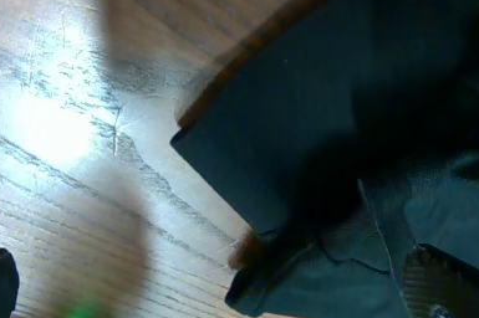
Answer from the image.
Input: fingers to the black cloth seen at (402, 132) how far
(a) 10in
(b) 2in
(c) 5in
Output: (c) 5in
